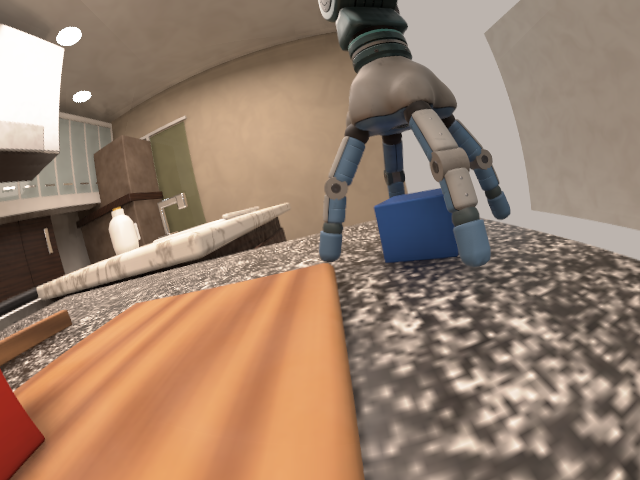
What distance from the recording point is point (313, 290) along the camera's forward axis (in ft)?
0.561

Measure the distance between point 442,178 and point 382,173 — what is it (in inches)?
120.81

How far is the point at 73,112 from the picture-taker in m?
2.119

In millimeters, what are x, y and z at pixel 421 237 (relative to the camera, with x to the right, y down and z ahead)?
(89, -2, 216)

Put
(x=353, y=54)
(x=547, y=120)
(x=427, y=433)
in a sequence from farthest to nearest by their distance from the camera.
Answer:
1. (x=547, y=120)
2. (x=353, y=54)
3. (x=427, y=433)

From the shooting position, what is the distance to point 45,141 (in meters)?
0.947

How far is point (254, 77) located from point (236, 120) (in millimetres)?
629

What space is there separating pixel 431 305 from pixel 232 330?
0.385ft

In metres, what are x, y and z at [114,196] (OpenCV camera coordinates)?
(-2.573, -0.545, 2.533)

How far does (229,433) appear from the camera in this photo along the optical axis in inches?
2.41

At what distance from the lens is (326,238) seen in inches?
9.21

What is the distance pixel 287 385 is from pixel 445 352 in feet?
0.228

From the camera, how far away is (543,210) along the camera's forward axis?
309.7 cm

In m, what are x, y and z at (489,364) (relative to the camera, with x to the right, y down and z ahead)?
(0.068, 0.050, 0.081)

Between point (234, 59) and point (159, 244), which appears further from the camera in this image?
point (234, 59)

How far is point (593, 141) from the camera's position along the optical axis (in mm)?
1735

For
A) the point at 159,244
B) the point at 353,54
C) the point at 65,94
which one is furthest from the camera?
the point at 65,94

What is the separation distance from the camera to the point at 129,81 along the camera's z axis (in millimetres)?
2259

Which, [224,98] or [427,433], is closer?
[427,433]

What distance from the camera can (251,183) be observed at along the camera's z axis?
311.1 cm

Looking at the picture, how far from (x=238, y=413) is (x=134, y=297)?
40.7 centimetres

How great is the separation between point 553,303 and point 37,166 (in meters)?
2.415

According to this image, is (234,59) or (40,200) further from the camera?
(234,59)
